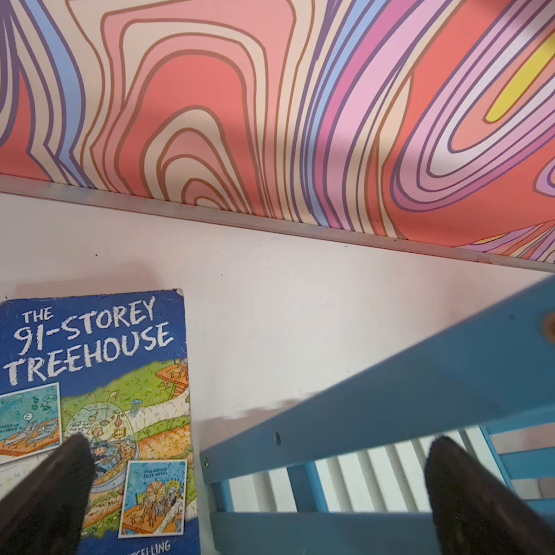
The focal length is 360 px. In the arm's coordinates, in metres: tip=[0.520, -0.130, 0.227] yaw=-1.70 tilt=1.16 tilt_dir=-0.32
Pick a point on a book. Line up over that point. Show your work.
Book: pixel (89, 362)
Where the gripper would land: (143, 506)
Gap right in the picture ≈ -0.052 m
Gap up in the picture ≈ 0.079 m
Picture right, in the arm's axes = (cos(yaw), sin(yaw)) = (cos(-1.70), sin(-1.70)) = (-0.129, -0.992)
Picture up, in the arm's axes = (-sin(yaw), cos(yaw)) = (0.992, -0.129)
Move = gap right × picture right + gap up × picture up = -0.052 × (-0.129, -0.992) + 0.079 × (0.992, -0.129) = (0.085, 0.041) m
Target = tip + move = (0.520, -0.130) + (0.085, 0.041) = (0.605, -0.089) m
Distance to move = √(0.085² + 0.041²) = 0.094 m
Already lined up (within 0.02 m)? 0.094 ≥ 0.02, so no
